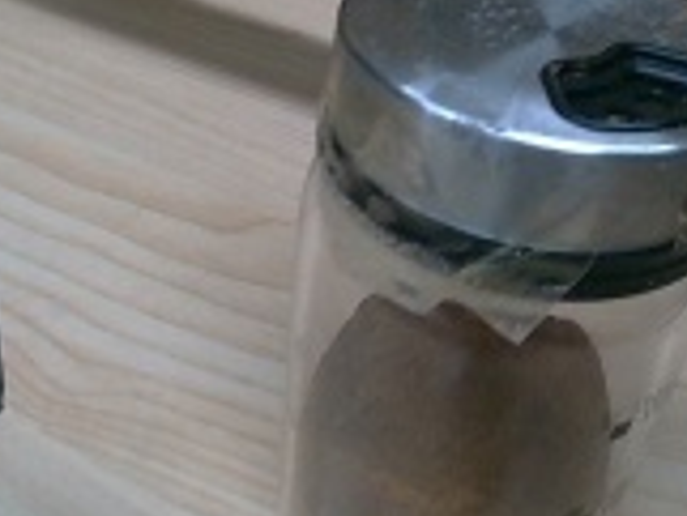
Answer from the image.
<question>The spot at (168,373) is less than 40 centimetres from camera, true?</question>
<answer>Yes.</answer>
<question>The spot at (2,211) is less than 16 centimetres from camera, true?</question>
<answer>No.</answer>
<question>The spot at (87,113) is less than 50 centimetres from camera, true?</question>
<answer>Yes.</answer>
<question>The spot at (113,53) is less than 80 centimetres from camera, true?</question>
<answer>Yes.</answer>
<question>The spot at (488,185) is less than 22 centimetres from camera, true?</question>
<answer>Yes.</answer>
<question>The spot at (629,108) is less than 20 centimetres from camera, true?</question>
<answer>Yes.</answer>
